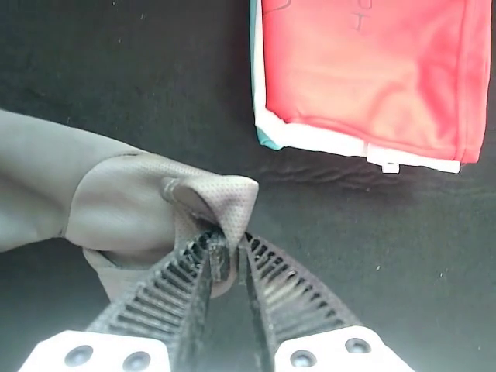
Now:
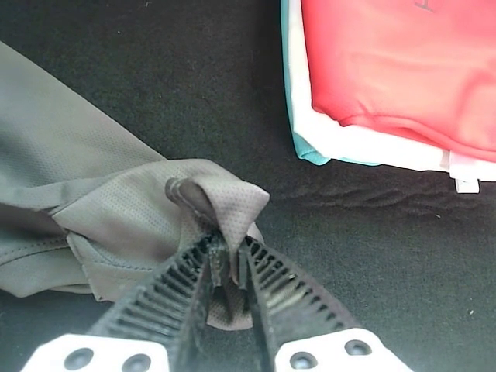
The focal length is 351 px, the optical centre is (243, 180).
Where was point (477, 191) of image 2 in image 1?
[397, 171]
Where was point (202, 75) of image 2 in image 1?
[187, 77]
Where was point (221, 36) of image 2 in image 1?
[202, 45]
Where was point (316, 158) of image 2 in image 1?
[273, 145]
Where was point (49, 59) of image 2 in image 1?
[64, 62]
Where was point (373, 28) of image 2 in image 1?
[313, 49]
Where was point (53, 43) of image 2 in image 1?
[67, 49]
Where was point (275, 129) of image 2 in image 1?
[244, 121]
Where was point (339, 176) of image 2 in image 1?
[292, 158]
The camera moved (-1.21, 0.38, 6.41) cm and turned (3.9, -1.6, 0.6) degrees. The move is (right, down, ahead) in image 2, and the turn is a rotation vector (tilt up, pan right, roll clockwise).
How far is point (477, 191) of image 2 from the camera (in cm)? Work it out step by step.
Match in image 1: (397, 171)
Lens distortion: small
With the camera's turn undone = (397, 171) rotated by (-3.9, 1.6, -0.6) degrees = (409, 193)
Shift in x = 409 − 477 = -68 px
Pixels from centre = 409 − 243 = 166 px
Depth = (focal length × move right − pixels from centre × move ahead) / shift = (351 × (-1.21) − 166 × 6.41) / (-68) = (-424.71 − 1064.06) / (-68) = -1488.77 / (-68) = 21.9 cm
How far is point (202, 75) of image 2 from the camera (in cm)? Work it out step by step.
Match in image 1: (187, 77)
Lens distortion: small
With the camera's turn undone = (187, 77) rotated by (-3.9, 1.6, -0.6) degrees = (197, 103)
Shift in y = 103 − 75 = 28 px
Pixels from centre = 103 − 180 = -77 px
Depth = (focal length × move down − pixels from centre × move ahead) / shift = (351 × 0.38 − (-77) × 6.41) / 28 = (133.38 − (-493.57)) / 28 = 626.95 / 28 = 22.4 cm
